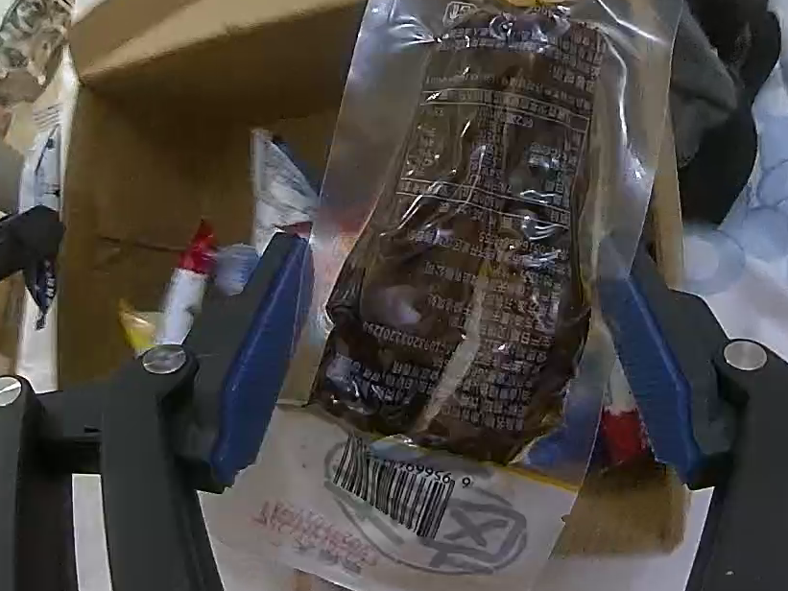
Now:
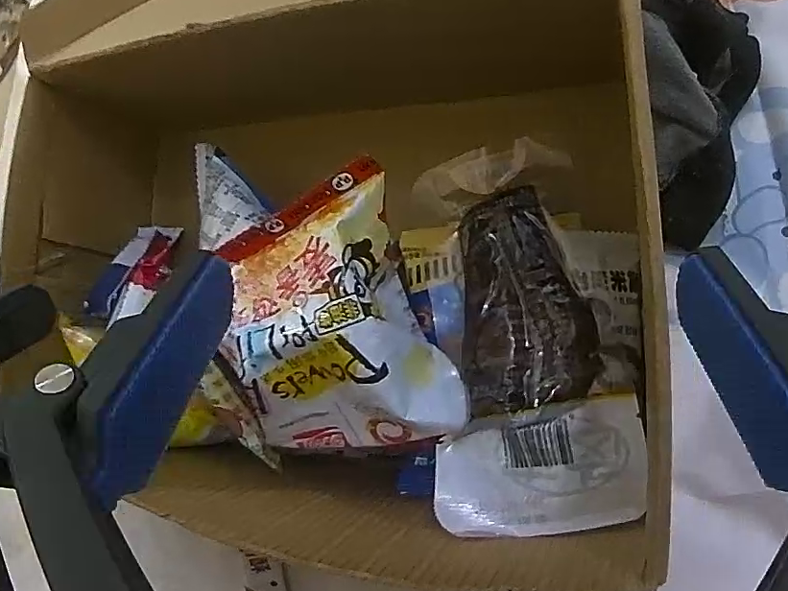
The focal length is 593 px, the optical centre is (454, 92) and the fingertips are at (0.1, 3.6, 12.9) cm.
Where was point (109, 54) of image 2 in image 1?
[156, 58]
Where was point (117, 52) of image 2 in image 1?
[163, 56]
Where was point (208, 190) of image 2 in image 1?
[266, 178]
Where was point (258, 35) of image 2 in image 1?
[299, 32]
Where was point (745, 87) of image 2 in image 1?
[766, 62]
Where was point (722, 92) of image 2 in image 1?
[742, 67]
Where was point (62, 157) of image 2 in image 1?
[113, 159]
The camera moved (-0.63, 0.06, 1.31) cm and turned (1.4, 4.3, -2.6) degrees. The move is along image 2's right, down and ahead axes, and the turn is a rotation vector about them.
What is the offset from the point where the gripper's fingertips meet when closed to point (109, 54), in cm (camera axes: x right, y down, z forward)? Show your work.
Match in image 1: (156, 58)
Lens distortion: too large to triangulate
Depth ≈ 22.4 cm
Right of the camera ≈ -14.9 cm
Down from the camera ≈ -1.7 cm
From the fingertips = (right, down, depth) - fingertips = (-14.9, -1.7, 22.4) - (0.1, 3.6, 12.9) = (-15.0, -5.3, 9.5) cm
Would the fingertips close on that exact spot? no
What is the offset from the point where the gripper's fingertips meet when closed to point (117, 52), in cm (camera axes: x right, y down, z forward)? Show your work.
Match in image 1: (163, 56)
Lens distortion: too large to triangulate
Depth ≈ 22.2 cm
Right of the camera ≈ -14.3 cm
Down from the camera ≈ -1.7 cm
From the fingertips = (right, down, depth) - fingertips = (-14.3, -1.7, 22.2) - (0.1, 3.6, 12.9) = (-14.4, -5.3, 9.3) cm
Would the fingertips close on that exact spot? no
